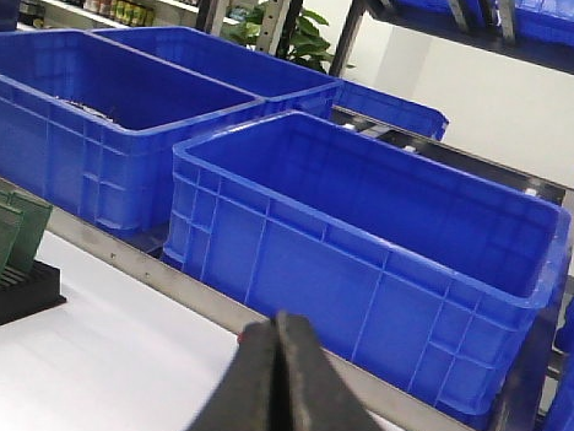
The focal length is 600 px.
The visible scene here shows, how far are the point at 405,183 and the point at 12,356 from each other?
57.0 centimetres

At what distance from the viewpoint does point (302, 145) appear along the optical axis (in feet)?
3.11

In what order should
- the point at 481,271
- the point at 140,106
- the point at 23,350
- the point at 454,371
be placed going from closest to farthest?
the point at 23,350
the point at 454,371
the point at 481,271
the point at 140,106

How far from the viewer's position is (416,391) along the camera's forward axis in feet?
2.07

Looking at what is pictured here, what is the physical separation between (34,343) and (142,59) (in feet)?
2.04

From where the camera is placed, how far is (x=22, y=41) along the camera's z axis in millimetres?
1004

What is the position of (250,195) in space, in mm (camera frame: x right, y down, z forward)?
(-39, -21, 656)

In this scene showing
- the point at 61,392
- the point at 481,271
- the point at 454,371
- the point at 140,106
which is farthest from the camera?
the point at 140,106

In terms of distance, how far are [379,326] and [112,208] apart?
0.37m

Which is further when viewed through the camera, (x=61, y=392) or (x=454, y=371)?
(x=454, y=371)

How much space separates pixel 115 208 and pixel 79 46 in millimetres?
495

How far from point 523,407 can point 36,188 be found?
2.168 ft

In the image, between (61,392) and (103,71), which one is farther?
(103,71)

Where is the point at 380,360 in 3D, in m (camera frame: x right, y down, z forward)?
(0.098, 0.151, 0.641)

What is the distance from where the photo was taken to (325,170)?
37.05 inches

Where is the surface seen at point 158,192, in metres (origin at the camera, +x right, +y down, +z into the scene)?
(-0.171, -0.031, 0.798)

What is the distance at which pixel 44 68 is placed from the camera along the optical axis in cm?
106.5

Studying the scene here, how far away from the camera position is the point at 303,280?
659 millimetres

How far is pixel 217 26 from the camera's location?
157.3cm

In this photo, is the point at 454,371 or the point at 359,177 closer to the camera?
the point at 454,371

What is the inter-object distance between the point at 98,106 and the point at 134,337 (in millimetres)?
627

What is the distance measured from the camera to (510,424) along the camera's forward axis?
2.052 ft

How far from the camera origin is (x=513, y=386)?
2.247ft
